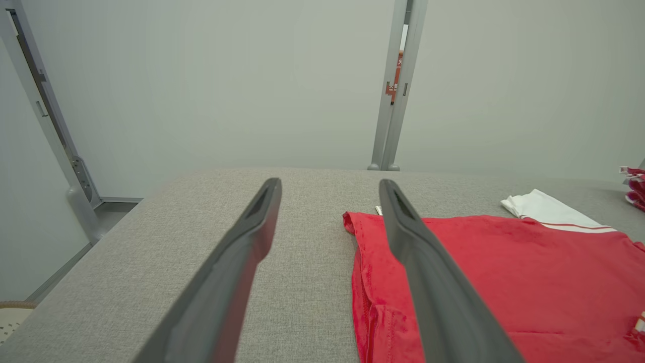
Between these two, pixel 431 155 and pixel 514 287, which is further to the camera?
pixel 431 155

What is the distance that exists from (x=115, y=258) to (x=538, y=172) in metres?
1.176

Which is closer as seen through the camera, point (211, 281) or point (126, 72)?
point (211, 281)

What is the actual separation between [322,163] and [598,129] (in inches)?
36.75

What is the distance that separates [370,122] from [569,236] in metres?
0.540

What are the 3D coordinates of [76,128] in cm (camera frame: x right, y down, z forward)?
(-81.0, -14.3, 76.2)

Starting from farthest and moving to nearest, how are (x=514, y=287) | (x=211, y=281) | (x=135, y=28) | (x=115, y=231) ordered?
(x=135, y=28) → (x=115, y=231) → (x=514, y=287) → (x=211, y=281)

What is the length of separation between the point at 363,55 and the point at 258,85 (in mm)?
308

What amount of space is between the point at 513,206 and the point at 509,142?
54.3 centimetres

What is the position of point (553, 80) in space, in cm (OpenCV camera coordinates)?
(68.3, -27.2, 70.6)

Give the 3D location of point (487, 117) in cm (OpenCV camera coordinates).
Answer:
(50.9, -17.2, 76.0)

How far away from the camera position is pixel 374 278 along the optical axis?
256 millimetres

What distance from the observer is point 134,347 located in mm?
200

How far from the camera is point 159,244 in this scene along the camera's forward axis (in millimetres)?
308

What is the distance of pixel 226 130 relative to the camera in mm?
776

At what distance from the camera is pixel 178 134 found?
0.779 meters

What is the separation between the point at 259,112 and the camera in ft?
2.456

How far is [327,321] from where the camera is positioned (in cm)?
22.8

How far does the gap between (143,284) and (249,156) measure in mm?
594

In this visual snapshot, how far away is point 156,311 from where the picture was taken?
22.9 centimetres

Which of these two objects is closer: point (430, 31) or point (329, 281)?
point (329, 281)

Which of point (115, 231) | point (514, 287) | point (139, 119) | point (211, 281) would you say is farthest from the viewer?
point (139, 119)

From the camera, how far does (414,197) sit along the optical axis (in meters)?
0.412
